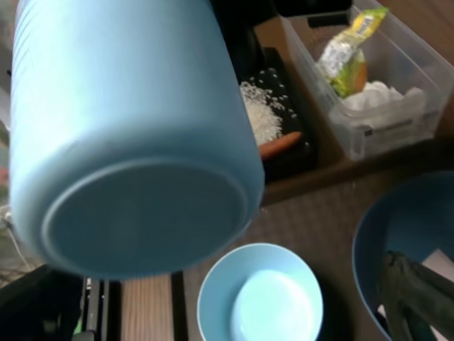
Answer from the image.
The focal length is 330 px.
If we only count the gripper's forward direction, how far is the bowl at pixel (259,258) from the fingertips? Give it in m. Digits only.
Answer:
0.210
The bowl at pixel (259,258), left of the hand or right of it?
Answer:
right
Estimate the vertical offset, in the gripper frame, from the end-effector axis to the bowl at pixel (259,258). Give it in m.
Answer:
0.175 down
